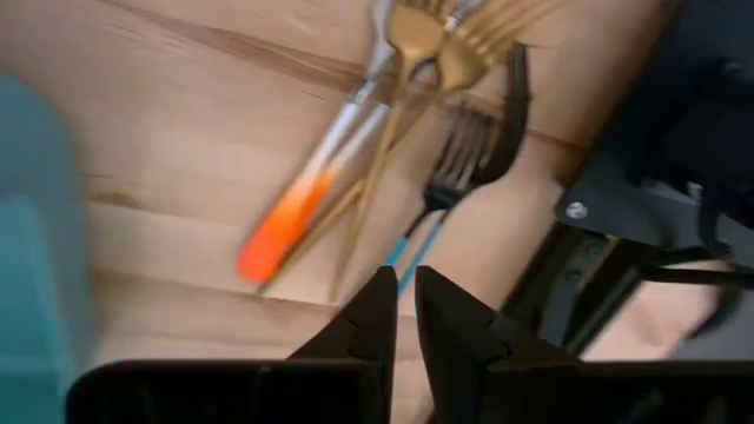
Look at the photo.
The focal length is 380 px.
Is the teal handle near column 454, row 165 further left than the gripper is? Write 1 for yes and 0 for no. 0
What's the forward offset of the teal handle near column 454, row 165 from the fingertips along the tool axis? Around 10.2cm forward.
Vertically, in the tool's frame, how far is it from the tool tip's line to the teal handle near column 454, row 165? Target offset 0.9cm up.
